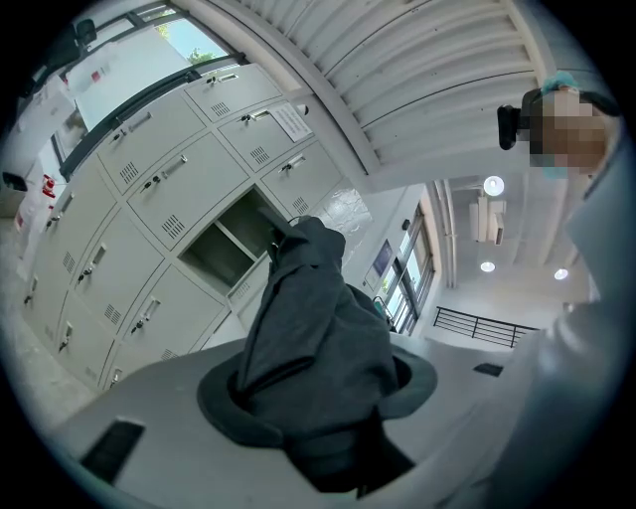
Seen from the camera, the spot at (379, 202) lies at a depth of 180 centimeters.
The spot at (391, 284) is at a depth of 278 centimeters.
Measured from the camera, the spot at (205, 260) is 78 centimeters away.
